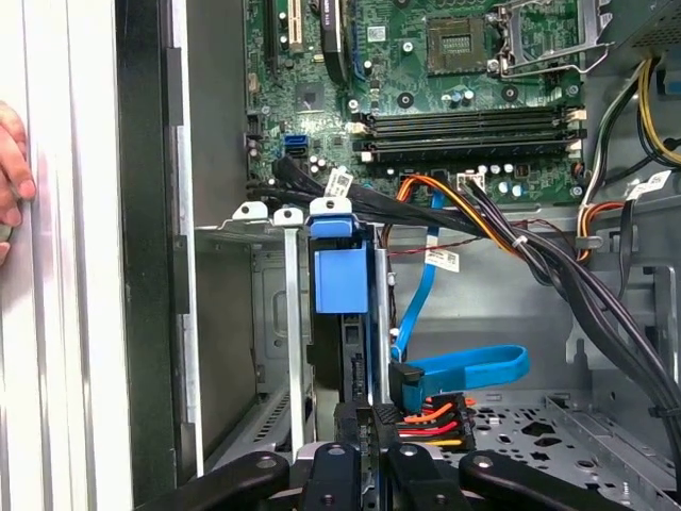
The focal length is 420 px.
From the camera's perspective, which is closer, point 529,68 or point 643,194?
point 643,194

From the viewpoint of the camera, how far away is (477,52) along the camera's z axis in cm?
30.7

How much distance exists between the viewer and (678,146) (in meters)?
0.304

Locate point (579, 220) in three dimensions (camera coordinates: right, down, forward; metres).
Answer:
(0.167, -0.028, 0.290)

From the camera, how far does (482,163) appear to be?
304 millimetres

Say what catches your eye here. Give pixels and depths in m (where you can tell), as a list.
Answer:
- blue data cable [468,366]
- red-orange-yellow power plug [432,416]: 0.177 m

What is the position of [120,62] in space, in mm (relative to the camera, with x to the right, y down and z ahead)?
(-87, -80, 167)

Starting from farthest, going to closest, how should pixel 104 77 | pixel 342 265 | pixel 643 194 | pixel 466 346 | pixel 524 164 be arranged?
pixel 104 77 → pixel 466 346 → pixel 524 164 → pixel 643 194 → pixel 342 265

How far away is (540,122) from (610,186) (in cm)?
7.2

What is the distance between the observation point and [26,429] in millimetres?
363

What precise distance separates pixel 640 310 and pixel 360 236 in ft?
0.779

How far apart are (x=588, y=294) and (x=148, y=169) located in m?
0.220

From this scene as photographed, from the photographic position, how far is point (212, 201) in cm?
24.1

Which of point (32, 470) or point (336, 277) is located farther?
point (32, 470)

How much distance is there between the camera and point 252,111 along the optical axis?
32.3 cm

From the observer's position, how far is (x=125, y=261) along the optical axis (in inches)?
6.62

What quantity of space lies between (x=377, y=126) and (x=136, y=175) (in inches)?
7.46

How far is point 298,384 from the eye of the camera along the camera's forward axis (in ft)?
0.595
